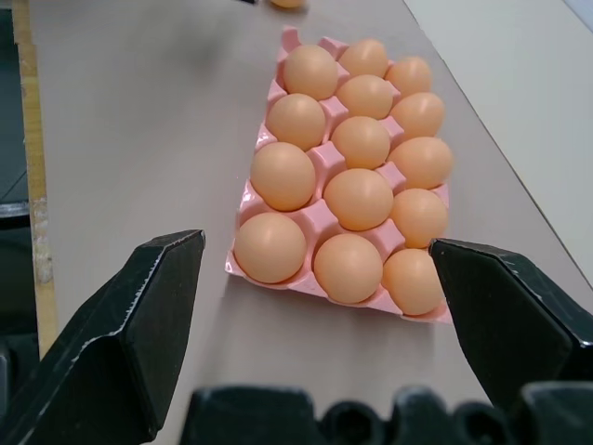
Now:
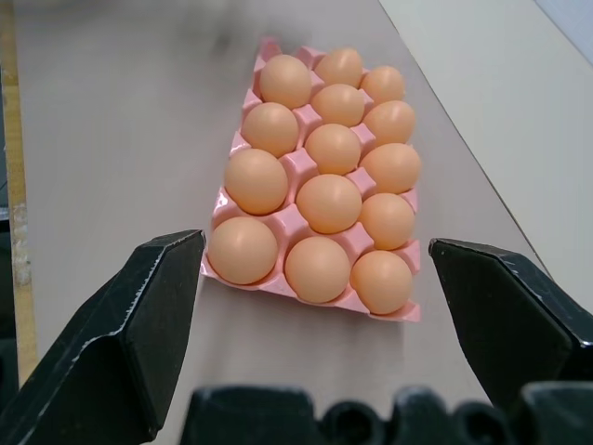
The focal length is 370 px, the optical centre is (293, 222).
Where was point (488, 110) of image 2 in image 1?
[515, 103]
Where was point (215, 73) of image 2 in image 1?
[235, 65]
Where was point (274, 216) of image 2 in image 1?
[302, 212]
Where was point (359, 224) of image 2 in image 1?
[390, 221]
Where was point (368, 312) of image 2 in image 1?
[401, 313]
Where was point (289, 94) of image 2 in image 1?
[315, 85]
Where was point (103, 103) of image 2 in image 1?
[123, 95]
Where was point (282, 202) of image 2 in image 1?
[309, 198]
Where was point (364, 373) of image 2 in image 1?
[395, 377]
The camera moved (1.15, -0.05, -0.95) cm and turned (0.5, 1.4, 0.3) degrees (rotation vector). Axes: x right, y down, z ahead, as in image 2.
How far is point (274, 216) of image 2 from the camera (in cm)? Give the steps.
Match in image 1: (302, 212)
Lens distortion: small
Corrected for the turn = (302, 212) rotated by (-0.5, -1.4, -0.3) degrees = (293, 215)
Shift in x = 293 − 274 = 19 px
Pixels from centre = 293 − 293 = 0 px
Depth = (focal length × move right − pixels from centre × move ahead) / shift = (370 × 1.15 − 0 × (-0.95)) / 19 = (425.5 − 0) / 19 = 425.5 / 19 = 22.4 cm
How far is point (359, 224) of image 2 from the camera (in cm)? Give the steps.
Match in image 1: (390, 221)
Lens distortion: small
Corrected for the turn = (390, 221) rotated by (-0.5, -1.4, -0.3) degrees = (380, 224)
Shift in x = 380 − 359 = 21 px
Pixels from centre = 380 − 293 = 87 px
Depth = (focal length × move right − pixels from centre × move ahead) / shift = (370 × 1.15 − 87 × (-0.95)) / 21 = (425.5 − (-82.65)) / 21 = 508.15 / 21 = 24.2 cm
